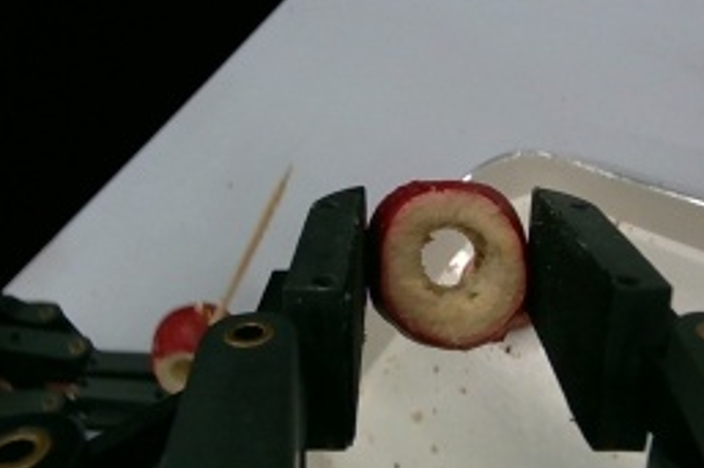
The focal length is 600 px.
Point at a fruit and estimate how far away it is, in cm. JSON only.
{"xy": [456, 316], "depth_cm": 8.1}
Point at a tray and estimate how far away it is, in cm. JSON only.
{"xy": [472, 455], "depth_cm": 18.6}
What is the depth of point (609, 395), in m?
0.072
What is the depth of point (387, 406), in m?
0.213
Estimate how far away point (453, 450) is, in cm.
19.0
